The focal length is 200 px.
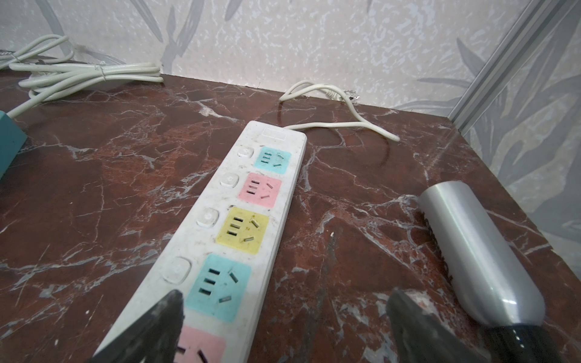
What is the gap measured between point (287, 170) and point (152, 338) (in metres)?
0.16

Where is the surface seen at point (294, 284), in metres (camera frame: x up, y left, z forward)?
(-0.080, -0.010, 0.171)

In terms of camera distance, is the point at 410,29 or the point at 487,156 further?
the point at 487,156

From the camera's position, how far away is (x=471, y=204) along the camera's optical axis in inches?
7.54

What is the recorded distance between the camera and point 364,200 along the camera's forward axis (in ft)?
0.78

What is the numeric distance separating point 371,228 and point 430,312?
0.08 m

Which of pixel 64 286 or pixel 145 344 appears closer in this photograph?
pixel 145 344

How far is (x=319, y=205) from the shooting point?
22.8cm

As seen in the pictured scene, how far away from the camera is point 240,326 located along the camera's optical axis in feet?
0.41

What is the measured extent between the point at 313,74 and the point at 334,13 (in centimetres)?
9.4

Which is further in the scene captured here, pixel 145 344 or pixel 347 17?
pixel 347 17

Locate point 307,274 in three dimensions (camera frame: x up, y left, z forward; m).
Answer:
(-0.074, -0.021, 0.178)

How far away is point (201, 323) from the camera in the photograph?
4.83 inches

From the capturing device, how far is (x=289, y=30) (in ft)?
1.19

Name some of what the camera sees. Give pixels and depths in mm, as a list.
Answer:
- silver cylinder (478, 251): 165 mm
- long white power strip (252, 201): 184 mm

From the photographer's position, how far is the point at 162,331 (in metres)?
0.08

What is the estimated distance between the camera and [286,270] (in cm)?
17.8

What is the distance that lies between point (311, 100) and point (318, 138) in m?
0.11
